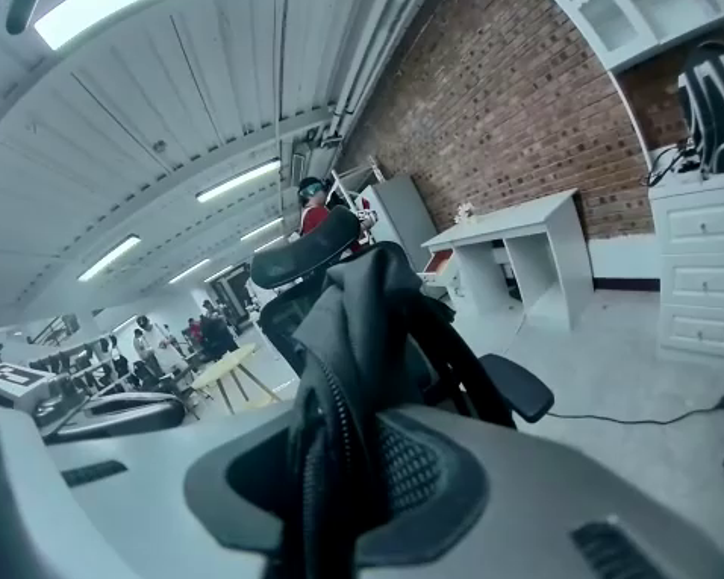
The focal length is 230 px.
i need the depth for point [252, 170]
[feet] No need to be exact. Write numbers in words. Eight feet.
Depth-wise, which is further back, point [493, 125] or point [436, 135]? Point [436, 135].
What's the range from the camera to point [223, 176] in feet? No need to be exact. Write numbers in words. Nine feet.
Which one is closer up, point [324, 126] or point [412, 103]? Point [412, 103].
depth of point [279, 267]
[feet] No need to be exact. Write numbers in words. Two feet.
